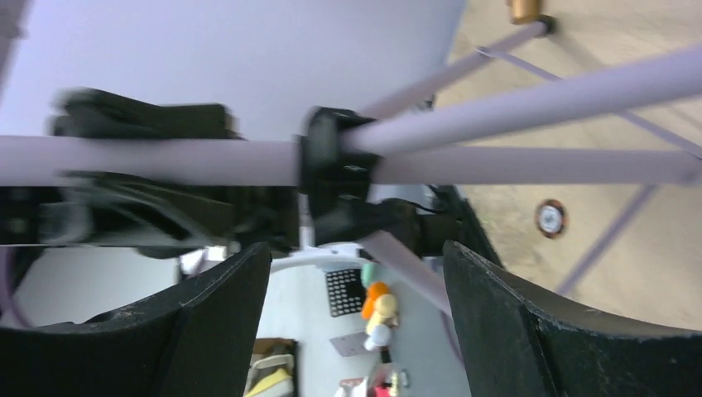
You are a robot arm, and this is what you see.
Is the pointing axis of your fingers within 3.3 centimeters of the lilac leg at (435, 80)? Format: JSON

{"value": false}

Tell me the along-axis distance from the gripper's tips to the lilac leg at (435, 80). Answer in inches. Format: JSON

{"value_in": 5.7}

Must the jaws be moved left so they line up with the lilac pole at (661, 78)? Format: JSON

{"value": false}

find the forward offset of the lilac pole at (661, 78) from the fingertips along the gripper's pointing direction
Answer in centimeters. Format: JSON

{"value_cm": 0.8}

